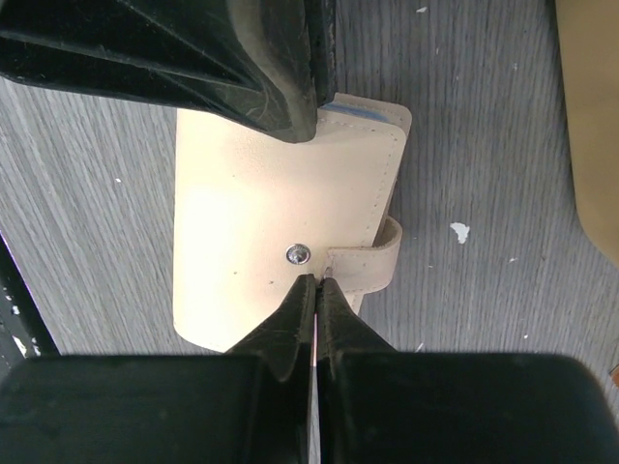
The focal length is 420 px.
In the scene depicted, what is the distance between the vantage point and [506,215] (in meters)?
0.163

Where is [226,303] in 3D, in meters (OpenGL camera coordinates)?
(-0.031, -0.027, -0.159)

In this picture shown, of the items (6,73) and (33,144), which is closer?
(6,73)

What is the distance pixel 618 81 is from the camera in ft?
0.334

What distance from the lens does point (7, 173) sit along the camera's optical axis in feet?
0.537

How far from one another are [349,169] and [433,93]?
42 mm

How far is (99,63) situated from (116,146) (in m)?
0.071

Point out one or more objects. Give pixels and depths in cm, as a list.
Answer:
- card holder (254, 204): 14.2 cm

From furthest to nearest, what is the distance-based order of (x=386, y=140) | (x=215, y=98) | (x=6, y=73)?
1. (x=386, y=140)
2. (x=215, y=98)
3. (x=6, y=73)

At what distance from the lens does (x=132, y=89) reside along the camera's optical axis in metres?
0.096

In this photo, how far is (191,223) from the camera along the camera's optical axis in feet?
0.486

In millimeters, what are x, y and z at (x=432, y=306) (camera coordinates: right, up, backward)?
(55, -34, -185)

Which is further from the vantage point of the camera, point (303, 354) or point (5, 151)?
point (5, 151)

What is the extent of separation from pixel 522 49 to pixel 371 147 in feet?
0.199

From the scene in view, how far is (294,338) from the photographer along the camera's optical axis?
0.090 metres

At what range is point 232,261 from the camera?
151 millimetres

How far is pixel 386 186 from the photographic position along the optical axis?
136 mm
